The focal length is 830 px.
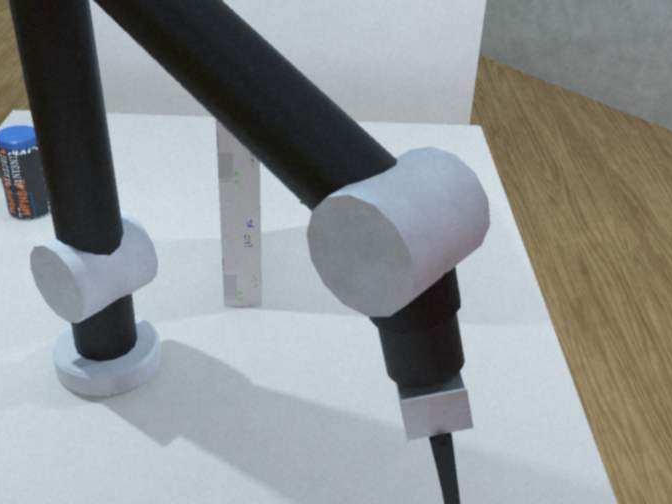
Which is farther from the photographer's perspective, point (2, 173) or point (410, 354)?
point (2, 173)

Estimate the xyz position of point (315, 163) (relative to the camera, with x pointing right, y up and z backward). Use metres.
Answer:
(-0.015, 0.067, -0.626)

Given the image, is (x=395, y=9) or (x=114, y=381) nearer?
(x=114, y=381)

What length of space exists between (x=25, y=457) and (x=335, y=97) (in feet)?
3.822

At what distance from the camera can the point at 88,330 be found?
3.245 feet

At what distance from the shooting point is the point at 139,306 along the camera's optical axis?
1166 millimetres

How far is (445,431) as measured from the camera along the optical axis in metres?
0.666

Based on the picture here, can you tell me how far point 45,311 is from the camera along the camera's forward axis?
1.149 metres

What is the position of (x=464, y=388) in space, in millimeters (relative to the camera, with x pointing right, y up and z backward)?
(101, -107, -652)

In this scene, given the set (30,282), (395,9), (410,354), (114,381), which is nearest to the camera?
(410,354)

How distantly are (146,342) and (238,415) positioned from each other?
0.156 metres

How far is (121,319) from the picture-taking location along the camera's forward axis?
0.996 meters

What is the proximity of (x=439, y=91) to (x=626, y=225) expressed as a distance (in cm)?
106.6

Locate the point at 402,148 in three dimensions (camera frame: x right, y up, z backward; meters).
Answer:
(0.130, 0.203, -1.623)

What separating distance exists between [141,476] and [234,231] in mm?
345

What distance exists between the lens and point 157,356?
1047 millimetres

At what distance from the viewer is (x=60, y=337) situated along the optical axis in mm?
1049

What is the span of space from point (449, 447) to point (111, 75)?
1423mm

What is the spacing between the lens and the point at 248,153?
3.431 feet

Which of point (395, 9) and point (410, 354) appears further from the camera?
point (395, 9)

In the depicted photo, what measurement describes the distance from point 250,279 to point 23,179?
0.428m

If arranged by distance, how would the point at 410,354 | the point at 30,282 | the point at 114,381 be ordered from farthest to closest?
the point at 30,282, the point at 114,381, the point at 410,354

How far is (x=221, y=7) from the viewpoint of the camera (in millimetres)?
679
